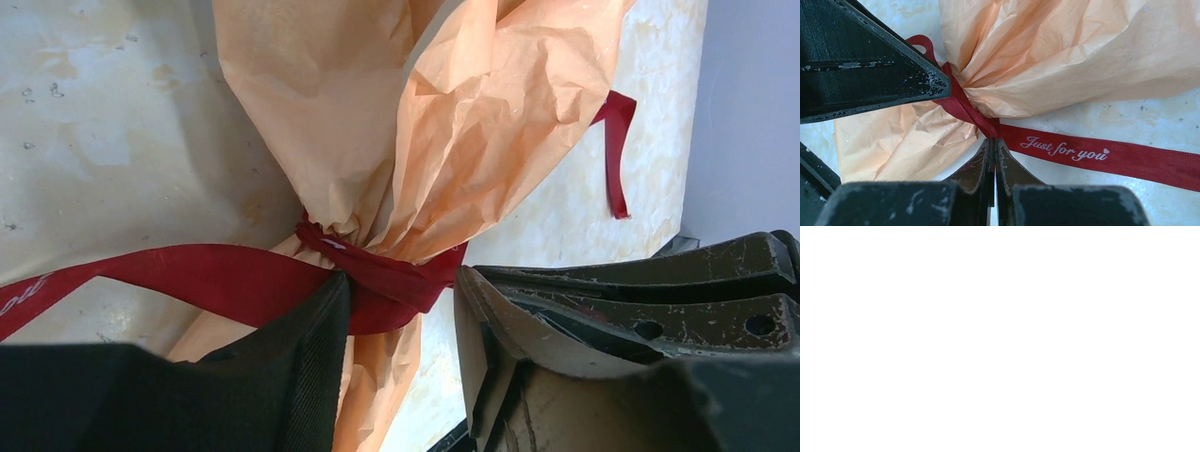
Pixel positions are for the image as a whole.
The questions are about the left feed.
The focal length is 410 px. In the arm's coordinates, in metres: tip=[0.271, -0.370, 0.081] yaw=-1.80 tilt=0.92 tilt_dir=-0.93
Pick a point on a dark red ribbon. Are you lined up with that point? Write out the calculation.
Dark red ribbon: at (379, 273)
Spot straight below the gripper: (406, 278)
Gap right in the image ~ -0.009 m
Gap up in the image ~ 0.002 m
Image right, in the arm's axes = (cos(yaw), sin(yaw)) = (cos(-1.80), sin(-1.80)) = (-0.227, -0.974)
Image up, in the arm's axes = (-sin(yaw), cos(yaw)) = (0.974, -0.227)
Move = gap right * image right + gap up * image up = -0.009 * (-0.227, -0.974) + 0.002 * (0.974, -0.227) = (0.004, 0.008) m
New position = tip + move = (0.271, -0.370) + (0.004, 0.008) = (0.275, -0.362) m
Length of the move = sqrt(0.004**2 + 0.008**2) = 0.009 m
Lined up (within 0.02 m)? 0.009 < 0.02, so yes
